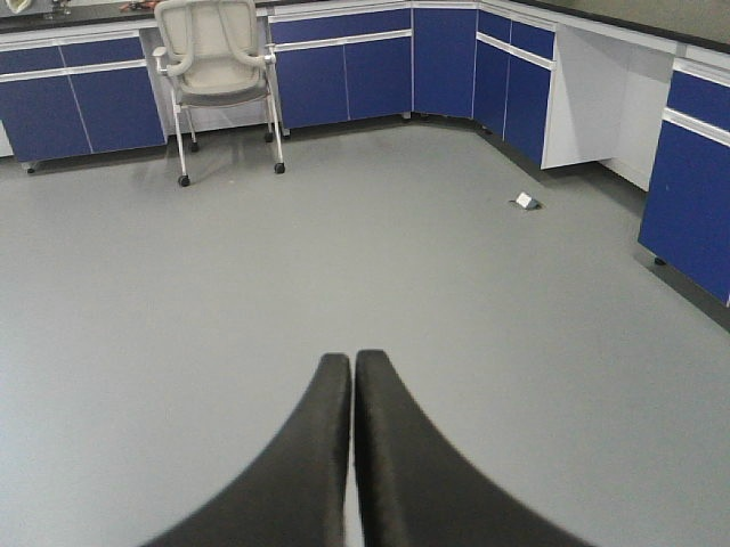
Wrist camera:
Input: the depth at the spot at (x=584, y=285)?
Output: Around 1.78 m.
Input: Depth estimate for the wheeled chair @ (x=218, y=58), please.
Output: It's roughly 2.51 m from the lens.
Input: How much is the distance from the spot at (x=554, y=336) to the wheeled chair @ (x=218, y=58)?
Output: Straight line: 1.84 m.
